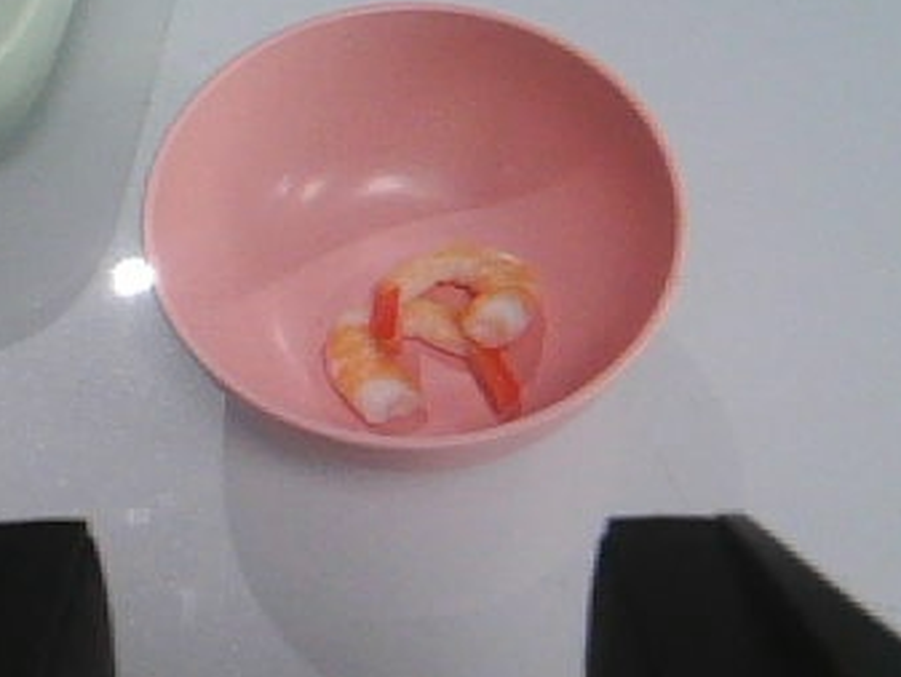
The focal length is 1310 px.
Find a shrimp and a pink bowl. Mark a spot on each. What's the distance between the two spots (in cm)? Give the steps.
Shrimp: pixel (364, 367), depth: about 35.2 cm
Pink bowl: pixel (375, 135), depth: about 37.3 cm
Difference across the image: about 6.5 cm
Depth difference = 37.3 - 35.2 = 2.1 cm
Distance = sqrt(difference across the image^2 + depth difference^2) = sqrt(6.5^2 + 2.1^2) = 6.8 cm
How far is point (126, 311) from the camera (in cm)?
38.3
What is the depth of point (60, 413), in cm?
36.5
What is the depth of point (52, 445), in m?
0.36
